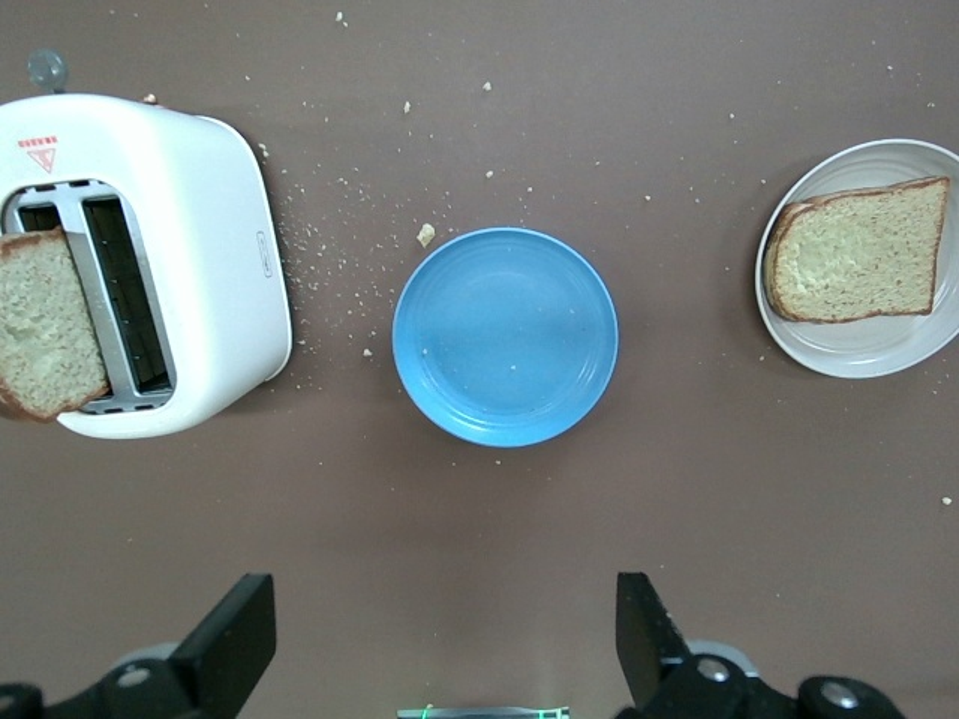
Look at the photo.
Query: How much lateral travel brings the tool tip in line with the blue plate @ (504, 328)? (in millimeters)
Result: 27mm to the right.
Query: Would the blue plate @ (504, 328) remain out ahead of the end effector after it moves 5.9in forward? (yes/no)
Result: Yes.
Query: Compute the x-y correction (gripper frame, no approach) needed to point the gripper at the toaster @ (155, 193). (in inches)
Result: 7.6in to the left, 5.9in up.
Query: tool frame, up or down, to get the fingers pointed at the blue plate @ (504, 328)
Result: Up.
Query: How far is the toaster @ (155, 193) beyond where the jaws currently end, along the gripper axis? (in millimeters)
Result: 204mm.
